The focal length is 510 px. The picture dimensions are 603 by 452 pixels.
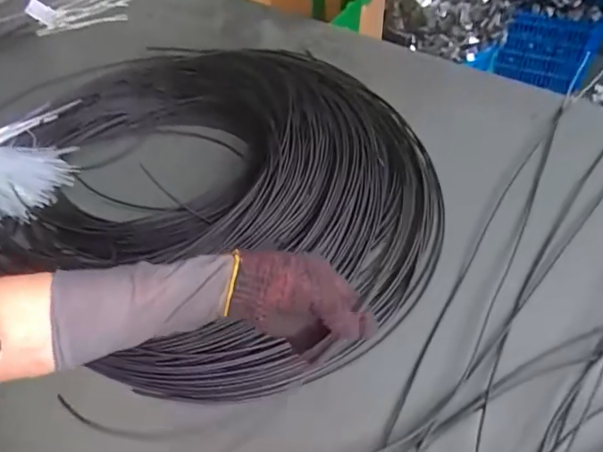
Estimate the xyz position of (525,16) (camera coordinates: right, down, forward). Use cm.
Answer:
(76.5, -71.6, 176.4)

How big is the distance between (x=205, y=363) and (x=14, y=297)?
0.238 m

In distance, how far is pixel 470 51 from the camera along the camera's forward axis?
5.468 feet

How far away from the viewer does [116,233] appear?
69.4cm

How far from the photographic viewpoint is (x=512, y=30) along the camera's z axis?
5.788 feet

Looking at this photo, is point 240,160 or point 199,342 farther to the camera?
point 240,160

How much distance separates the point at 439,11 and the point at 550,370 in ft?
4.085

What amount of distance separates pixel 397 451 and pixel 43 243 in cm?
55.1

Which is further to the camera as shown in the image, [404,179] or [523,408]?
[404,179]

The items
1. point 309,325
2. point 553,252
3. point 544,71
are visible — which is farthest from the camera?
point 544,71

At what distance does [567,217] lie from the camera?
28.41 inches

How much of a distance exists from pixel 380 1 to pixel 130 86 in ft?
2.473

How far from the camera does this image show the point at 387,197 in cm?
74.3

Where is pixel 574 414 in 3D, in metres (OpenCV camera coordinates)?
(0.280, 0.193, 0.532)

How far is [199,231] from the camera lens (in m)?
0.685

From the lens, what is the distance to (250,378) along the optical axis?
574 mm

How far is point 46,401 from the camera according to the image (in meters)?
0.568

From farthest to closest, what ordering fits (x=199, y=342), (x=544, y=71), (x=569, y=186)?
(x=544, y=71) > (x=569, y=186) > (x=199, y=342)

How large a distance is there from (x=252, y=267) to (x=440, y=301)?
0.288 m

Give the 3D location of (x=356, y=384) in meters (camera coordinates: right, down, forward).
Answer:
(0.061, 0.175, 0.565)

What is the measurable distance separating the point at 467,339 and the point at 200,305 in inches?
12.90

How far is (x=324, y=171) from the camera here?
0.710 meters

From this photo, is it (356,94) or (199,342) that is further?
(356,94)
